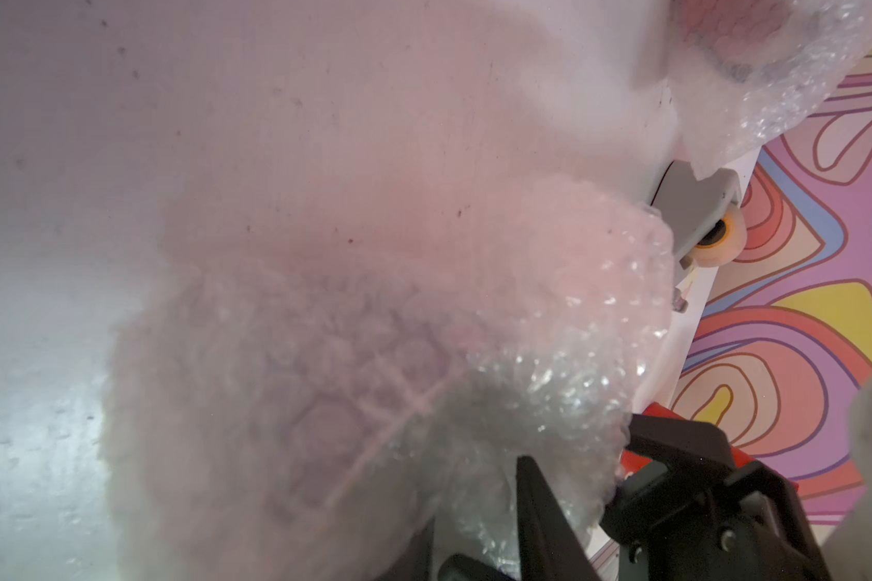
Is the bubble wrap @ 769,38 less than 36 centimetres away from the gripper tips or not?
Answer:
yes
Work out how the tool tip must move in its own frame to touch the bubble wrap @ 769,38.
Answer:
right 16.1 centimetres, up 11.4 centimetres, forward 16.0 centimetres
